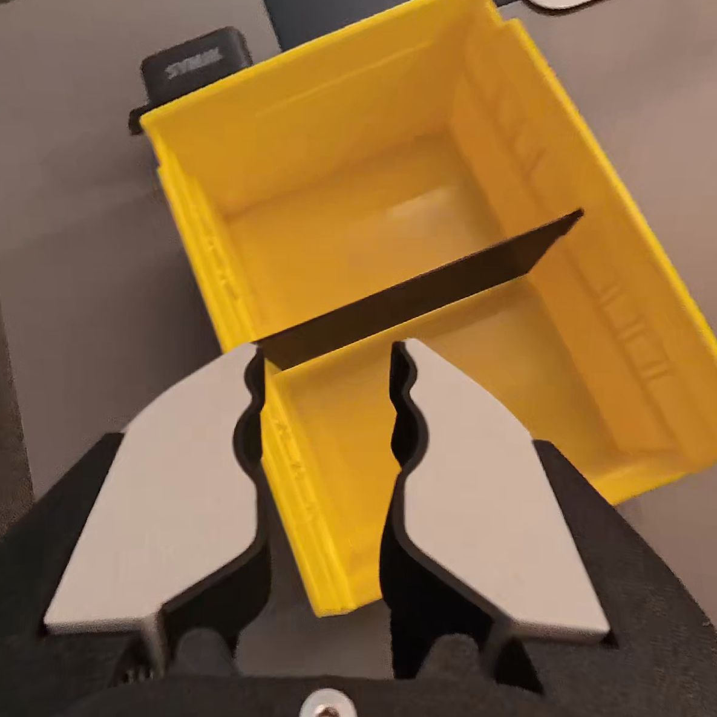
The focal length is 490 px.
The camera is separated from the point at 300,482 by 266 mm.
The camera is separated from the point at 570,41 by 394 mm.
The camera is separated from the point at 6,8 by 433 mm.
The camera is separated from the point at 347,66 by 297 mm.
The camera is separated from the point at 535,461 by 89 mm.
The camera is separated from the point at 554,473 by 87 mm.
